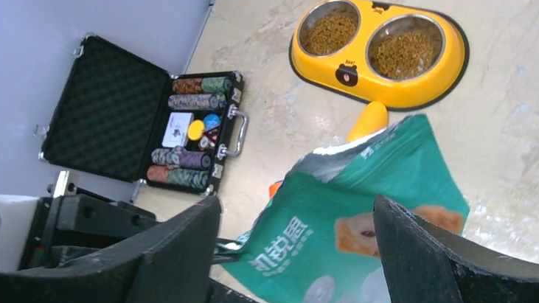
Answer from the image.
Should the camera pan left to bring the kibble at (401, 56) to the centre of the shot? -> No.
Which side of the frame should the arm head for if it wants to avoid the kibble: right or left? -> Left.
